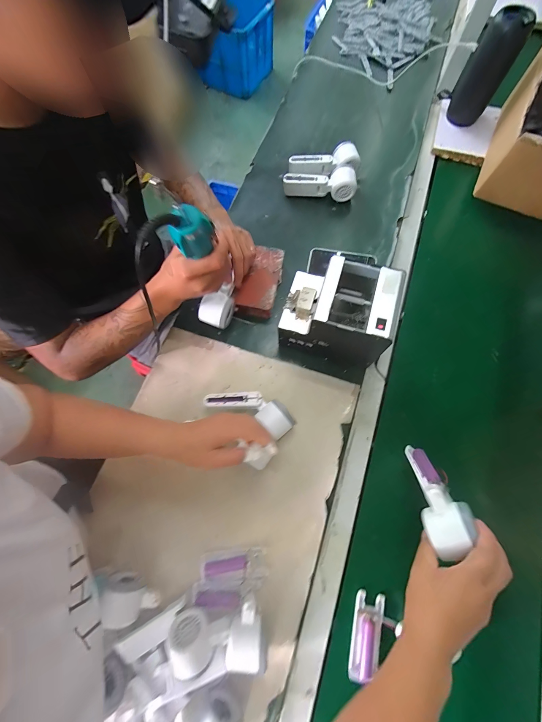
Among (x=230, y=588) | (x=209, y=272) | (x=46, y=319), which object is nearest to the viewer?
(x=209, y=272)

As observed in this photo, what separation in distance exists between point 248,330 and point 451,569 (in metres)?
0.473

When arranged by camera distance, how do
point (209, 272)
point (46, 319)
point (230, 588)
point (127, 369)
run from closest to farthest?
1. point (209, 272)
2. point (230, 588)
3. point (46, 319)
4. point (127, 369)

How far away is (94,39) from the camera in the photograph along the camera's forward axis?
1.011ft

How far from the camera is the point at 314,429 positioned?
20.30 inches

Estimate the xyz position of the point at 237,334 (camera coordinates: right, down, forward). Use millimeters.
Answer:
(-71, -55, 585)

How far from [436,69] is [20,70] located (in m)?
0.970

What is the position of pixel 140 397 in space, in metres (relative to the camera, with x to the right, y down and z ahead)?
(-0.245, 0.069, 0.521)

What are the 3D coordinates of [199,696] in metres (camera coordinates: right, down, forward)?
(-0.100, 0.468, 0.389)

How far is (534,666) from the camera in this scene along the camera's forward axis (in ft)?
1.372

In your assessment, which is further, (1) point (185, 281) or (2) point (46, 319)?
(2) point (46, 319)

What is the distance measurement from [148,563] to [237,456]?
0.287m

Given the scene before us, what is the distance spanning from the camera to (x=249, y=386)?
1.778ft

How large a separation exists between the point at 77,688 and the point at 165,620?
9.64 inches

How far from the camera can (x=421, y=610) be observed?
292 millimetres

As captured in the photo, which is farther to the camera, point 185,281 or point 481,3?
point 481,3

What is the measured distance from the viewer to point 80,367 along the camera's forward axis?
47.9cm

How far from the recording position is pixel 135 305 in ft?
1.462

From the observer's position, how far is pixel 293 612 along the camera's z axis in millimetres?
423

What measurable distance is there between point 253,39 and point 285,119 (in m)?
1.610

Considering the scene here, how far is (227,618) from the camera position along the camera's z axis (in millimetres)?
405

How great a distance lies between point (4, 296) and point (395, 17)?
1317 mm
